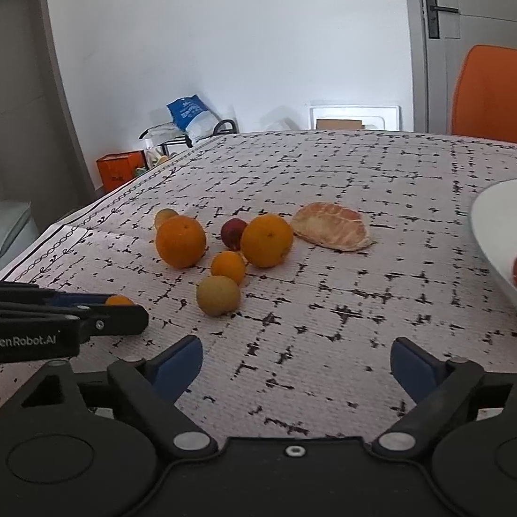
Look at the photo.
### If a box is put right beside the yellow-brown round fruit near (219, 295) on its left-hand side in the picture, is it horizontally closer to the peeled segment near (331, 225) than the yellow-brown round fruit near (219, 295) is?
no

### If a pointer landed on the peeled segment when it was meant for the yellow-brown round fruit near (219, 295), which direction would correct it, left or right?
left

